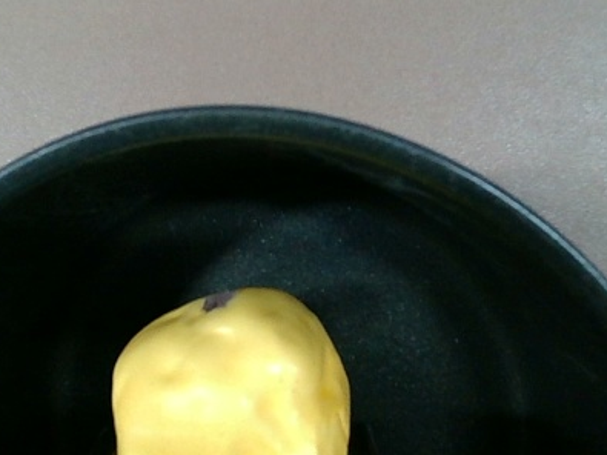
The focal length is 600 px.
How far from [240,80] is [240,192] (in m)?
0.04

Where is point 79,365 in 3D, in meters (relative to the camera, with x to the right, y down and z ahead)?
(-0.073, 0.045, 0.188)

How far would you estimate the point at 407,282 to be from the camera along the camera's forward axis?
0.18 metres

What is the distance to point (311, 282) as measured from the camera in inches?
7.28

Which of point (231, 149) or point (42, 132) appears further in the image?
point (42, 132)

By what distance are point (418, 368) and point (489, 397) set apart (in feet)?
0.07

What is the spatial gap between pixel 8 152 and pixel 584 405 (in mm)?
193

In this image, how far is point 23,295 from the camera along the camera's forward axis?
6.27 inches

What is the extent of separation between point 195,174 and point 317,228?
0.04 meters

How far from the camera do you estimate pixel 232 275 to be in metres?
0.19

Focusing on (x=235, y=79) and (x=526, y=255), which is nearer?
(x=526, y=255)

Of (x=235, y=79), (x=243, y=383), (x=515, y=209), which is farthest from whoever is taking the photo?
(x=235, y=79)

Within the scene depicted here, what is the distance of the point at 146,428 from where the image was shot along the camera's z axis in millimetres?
127

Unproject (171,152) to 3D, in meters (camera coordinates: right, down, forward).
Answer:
(-0.026, -0.015, 0.117)

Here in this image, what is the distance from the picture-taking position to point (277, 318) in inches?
5.36

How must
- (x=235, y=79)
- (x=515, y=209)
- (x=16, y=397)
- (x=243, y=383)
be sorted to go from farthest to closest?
(x=235, y=79) > (x=16, y=397) > (x=243, y=383) > (x=515, y=209)

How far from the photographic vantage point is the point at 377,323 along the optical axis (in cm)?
18.2

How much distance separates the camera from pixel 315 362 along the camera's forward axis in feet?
0.44

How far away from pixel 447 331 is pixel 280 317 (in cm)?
6.6

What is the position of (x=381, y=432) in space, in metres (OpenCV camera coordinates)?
(0.024, 0.063, 0.183)

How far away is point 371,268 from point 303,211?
0.088 ft

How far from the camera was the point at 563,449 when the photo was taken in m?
0.16

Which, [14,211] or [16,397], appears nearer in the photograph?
[14,211]
